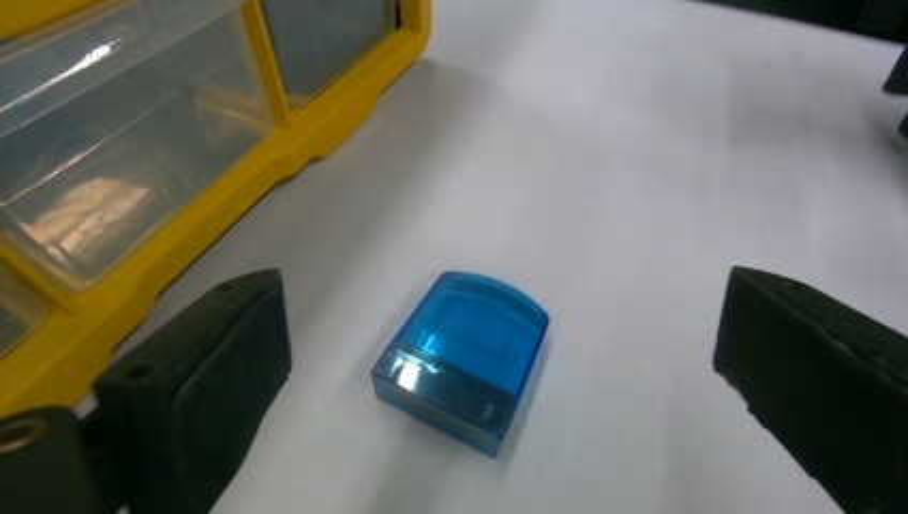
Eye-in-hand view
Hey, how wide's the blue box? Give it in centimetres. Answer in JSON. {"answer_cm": 4.9}
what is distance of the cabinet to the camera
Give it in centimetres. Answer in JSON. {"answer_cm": 19.6}
